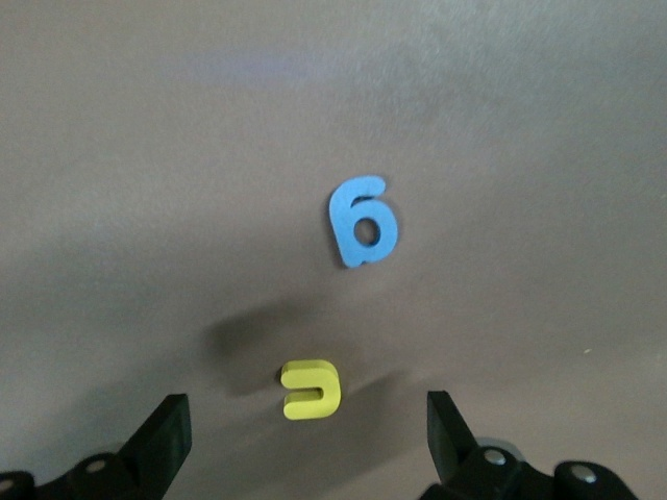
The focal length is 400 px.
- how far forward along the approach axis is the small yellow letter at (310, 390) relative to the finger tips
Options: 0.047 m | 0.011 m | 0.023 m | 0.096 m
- 0.011 m
